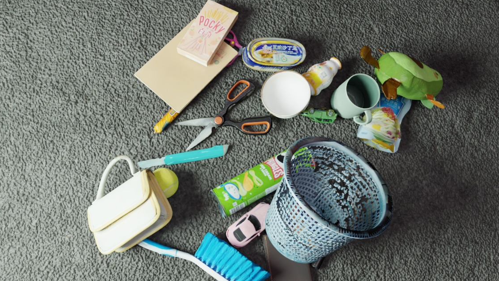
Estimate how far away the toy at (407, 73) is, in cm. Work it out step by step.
Edges: (361, 57), (441, 76)
Actual size parallel to the image plane ≈ 19.2 cm
Apparent size = √((441 − 361)² + (76 − 57)²) = 82 px
Focal length ≈ 410 px
Depth = focal length × actual size ÷ apparent size = 410 × 19.2 ÷ 82 = 96.0 cm
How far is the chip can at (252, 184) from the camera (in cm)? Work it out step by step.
Edges: (211, 192), (285, 152)
Actual size parallel to the image plane ≈ 18.7 cm
Apparent size = √((285 − 211)² + (192 − 152)²) = 84 px
Depth = focal length × actual size ÷ apparent size = 410 × 18.7 ÷ 84 = 91.3 cm
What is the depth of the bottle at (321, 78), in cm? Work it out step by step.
Edges: (310, 85), (340, 61)
Actual size parallel to the image plane ≈ 9.3 cm
Apparent size = √((340 − 310)² + (85 − 61)²) = 38 px
Depth = focal length × actual size ÷ apparent size = 410 × 9.3 ÷ 38 = 100.3 cm
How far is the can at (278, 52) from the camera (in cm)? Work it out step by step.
Edges: (241, 54), (306, 54)
Actual size parallel to the image plane ≈ 15.5 cm
Apparent size = 306 − 241 = 65 px
Depth = focal length × actual size ÷ apparent size = 410 × 15.5 ÷ 65 = 97.8 cm
